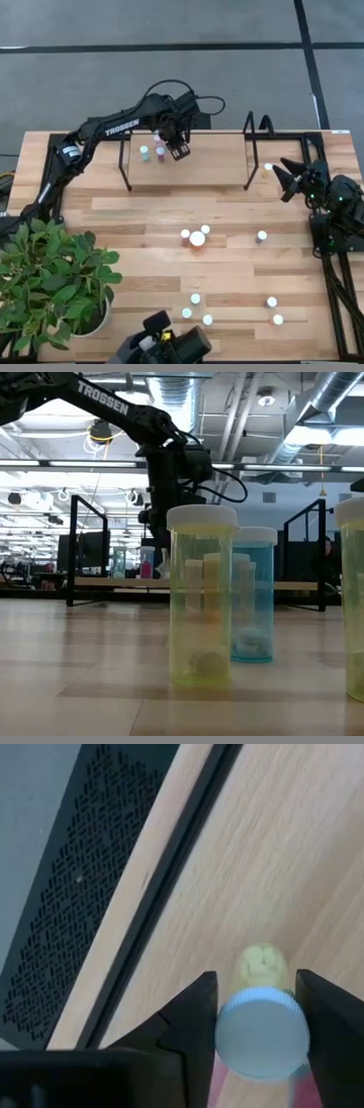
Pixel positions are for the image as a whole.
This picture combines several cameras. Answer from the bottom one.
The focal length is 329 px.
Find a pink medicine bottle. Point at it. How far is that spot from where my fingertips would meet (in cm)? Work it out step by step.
Where the fingertips would meet: at (255, 986), depth ≈ 11.0 cm
Pink medicine bottle: at (263, 1035), depth ≈ 8.6 cm
Forward = object depth - fingertip depth = 8.6 - 11.0 = -2.4 cm
Right of the fingertips ≈ 0.0 cm
Down from the fingertips ≈ 0.9 cm
Distance = √(forward² + right² + down²) = √((-2.4)² + 0.0² + 0.9²) = 2.6 cm
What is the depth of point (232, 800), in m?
0.151
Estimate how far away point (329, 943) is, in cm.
14.9
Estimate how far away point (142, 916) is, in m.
0.189
